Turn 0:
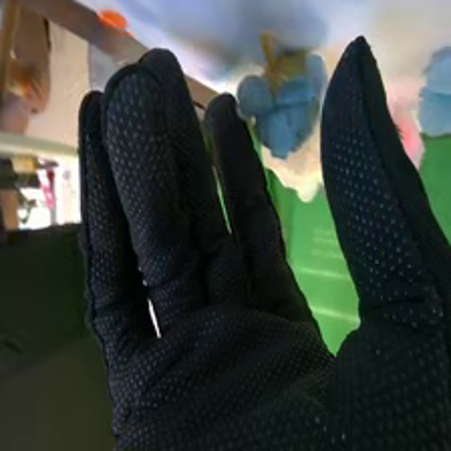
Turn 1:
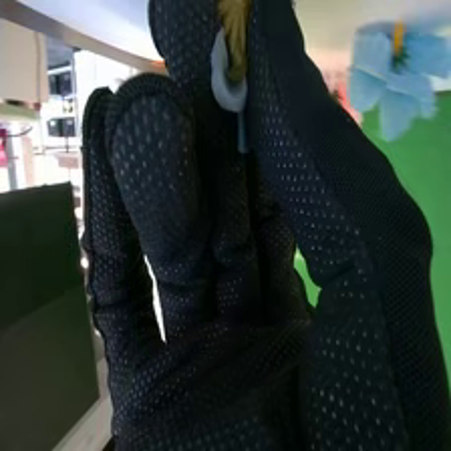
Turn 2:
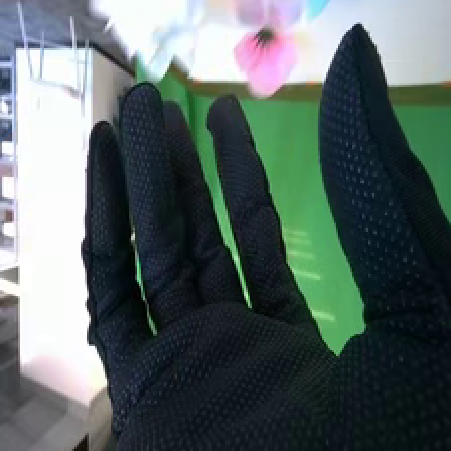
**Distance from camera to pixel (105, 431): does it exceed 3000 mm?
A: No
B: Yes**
A

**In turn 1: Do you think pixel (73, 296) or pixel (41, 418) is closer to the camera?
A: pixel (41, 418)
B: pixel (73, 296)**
A

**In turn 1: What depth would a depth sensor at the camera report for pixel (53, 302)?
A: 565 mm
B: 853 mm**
A

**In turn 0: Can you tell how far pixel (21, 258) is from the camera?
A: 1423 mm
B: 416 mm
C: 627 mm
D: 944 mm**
B

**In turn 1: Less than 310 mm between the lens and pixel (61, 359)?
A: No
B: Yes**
A

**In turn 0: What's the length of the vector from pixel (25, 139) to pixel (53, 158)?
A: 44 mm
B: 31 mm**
A

